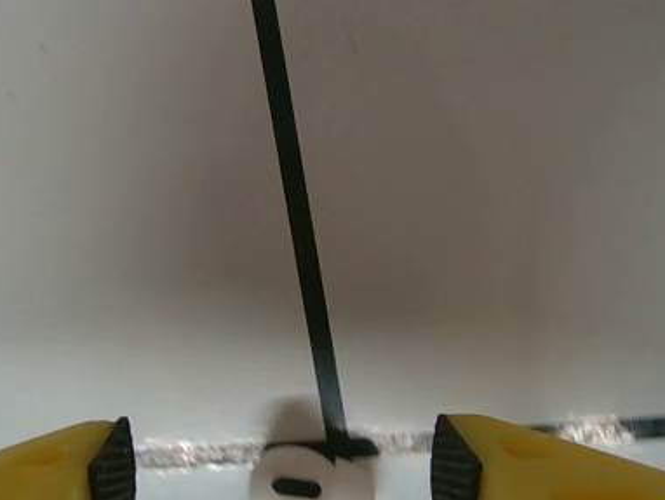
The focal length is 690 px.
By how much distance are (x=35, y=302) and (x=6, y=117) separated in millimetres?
36

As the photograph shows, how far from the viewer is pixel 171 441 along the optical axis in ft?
0.432

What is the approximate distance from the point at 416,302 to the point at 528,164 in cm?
2.9

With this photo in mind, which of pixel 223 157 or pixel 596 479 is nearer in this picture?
pixel 596 479

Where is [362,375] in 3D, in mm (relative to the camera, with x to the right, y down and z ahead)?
(5, 22, 124)

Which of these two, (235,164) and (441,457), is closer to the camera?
(441,457)

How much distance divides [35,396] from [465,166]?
93 millimetres

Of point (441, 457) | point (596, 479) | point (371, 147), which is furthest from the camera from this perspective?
point (371, 147)

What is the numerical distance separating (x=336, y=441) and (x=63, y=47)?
0.283ft

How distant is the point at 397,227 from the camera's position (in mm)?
117

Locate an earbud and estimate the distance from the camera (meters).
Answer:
[308, 493], 0.118 meters

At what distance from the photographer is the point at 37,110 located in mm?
120

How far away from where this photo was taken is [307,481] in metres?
0.118

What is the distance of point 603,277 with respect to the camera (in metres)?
0.115

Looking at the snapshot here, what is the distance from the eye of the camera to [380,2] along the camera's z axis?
0.358 feet

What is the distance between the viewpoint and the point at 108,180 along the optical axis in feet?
0.397

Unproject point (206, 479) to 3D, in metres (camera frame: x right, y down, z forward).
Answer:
(-0.024, 0.044, 0.132)

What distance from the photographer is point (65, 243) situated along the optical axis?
0.410 feet
